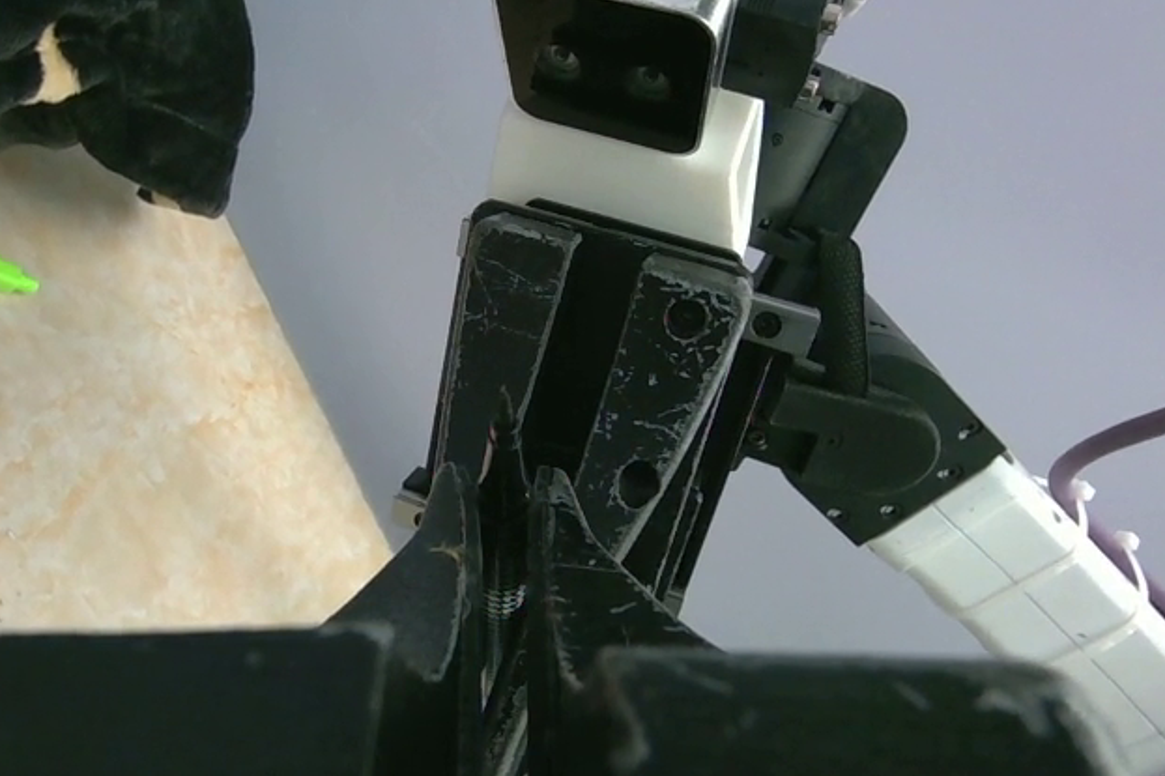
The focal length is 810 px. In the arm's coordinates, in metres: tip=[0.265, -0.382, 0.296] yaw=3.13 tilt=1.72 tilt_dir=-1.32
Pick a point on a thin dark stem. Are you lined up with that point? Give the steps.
Thin dark stem: pixel (507, 466)
Spot straight below the gripper: left of the image
Error right in the image ≈ -0.009 m (as if seen from straight overhead; perspective puts the point's pixel right of the landing spot)
Error up in the image ≈ -0.006 m
Image right, in the arm's axes = (cos(yaw), sin(yaw)) = (cos(3.13), sin(3.13)) = (-1.000, 0.012)
Image up, in the arm's axes = (-sin(yaw), cos(yaw)) = (-0.012, -1.000)
Move = error right × image right + error up × image up = -0.009 × (-1.000, 0.012) + (-0.006) × (-0.012, -1.000) = (0.009, 0.006) m
Goal = tip + move = (0.265, -0.382) + (0.009, 0.006) = (0.274, -0.376) m
Distance to move = √(0.009² + 0.006²) = 0.011 m
Lined up (within 0.02 m)? 0.011 < 0.02, so yes
